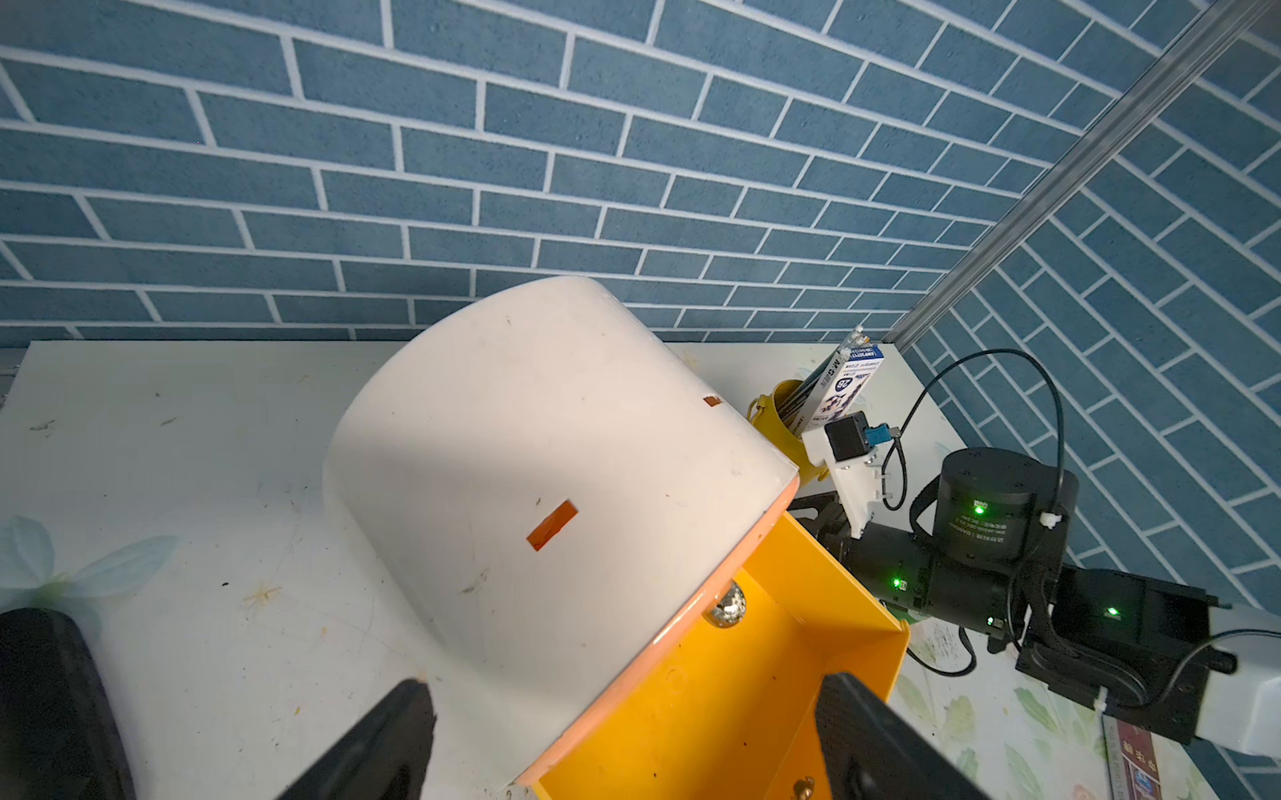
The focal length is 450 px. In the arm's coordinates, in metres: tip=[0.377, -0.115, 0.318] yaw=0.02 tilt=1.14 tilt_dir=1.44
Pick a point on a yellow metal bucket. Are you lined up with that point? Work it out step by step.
Yellow metal bucket: at (709, 735)
Spot straight below the gripper: (549, 727)
Offset right in the image ≈ 0.133 m
Offset up in the image ≈ 0.010 m
Image right, in the arm's axes = (cos(yaw), sin(yaw)) = (cos(0.02), sin(0.02)) = (1.000, 0.020)
Image up, in the arm's axes = (-sin(yaw), cos(yaw)) = (-0.020, 1.000)
Move = offset right * image right + offset up * image up = 0.133 * (1.000, 0.020) + 0.010 * (-0.020, 1.000) = (0.133, 0.013) m
Goal = tip + move = (0.377, -0.115) + (0.133, 0.013) = (0.510, -0.102) m
Length of the move = sqrt(0.133^2 + 0.013^2) = 0.134 m
Lined up (within 0.02 m)? 0.134 >= 0.02, so no
